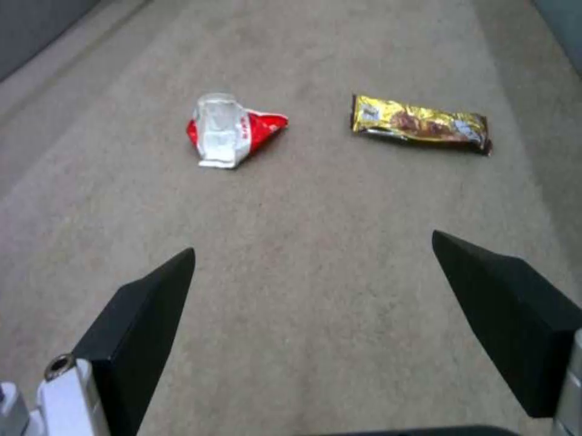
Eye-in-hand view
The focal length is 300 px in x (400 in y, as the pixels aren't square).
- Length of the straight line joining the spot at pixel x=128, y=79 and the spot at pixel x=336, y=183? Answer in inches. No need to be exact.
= 21
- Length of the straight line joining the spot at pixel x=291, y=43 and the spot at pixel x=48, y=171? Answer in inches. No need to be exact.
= 20
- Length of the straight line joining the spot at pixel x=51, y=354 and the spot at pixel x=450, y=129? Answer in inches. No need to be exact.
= 22
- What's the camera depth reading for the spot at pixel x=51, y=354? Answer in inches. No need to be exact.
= 13
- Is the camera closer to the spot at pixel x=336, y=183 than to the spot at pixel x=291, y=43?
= Yep
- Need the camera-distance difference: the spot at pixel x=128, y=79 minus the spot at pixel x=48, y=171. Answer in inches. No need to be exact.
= 7
